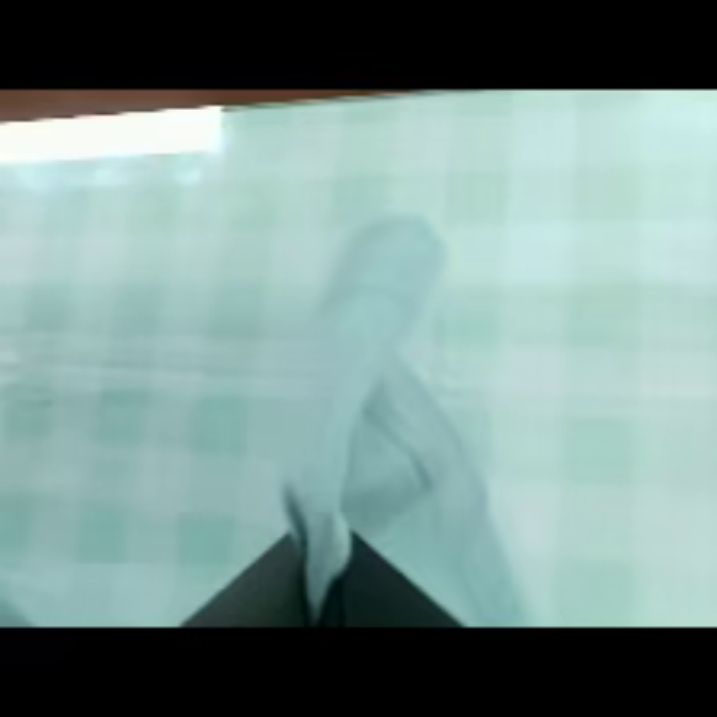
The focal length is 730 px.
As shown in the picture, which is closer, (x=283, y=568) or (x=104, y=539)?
(x=283, y=568)

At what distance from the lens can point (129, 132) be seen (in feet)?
1.911

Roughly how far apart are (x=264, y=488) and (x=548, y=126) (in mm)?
300

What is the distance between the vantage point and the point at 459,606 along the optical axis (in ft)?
1.404

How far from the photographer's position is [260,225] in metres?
0.526

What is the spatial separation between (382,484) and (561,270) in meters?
0.172

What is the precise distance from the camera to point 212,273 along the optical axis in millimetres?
529

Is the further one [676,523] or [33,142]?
[33,142]

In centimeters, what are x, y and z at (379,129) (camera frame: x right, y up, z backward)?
(4.8, 18.9, -51.6)

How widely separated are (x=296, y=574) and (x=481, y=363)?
0.322 m

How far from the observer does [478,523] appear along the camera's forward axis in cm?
43.3

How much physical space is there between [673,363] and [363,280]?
0.196m

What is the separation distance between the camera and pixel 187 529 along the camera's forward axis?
0.492 metres

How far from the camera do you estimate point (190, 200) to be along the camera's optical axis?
551 millimetres

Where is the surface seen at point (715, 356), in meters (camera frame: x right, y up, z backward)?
(0.227, 0.023, -0.414)

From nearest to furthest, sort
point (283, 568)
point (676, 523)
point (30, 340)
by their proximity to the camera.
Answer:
point (283, 568), point (676, 523), point (30, 340)

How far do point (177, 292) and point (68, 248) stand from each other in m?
0.108

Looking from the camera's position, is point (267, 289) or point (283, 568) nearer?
point (283, 568)

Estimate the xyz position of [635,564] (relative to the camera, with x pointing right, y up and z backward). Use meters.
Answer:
(0.177, -0.091, -0.402)

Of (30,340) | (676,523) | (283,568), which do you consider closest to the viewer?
(283,568)

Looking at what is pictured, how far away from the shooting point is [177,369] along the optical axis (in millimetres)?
521

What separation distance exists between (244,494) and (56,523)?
0.482 ft

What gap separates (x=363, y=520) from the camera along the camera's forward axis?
1.493 feet
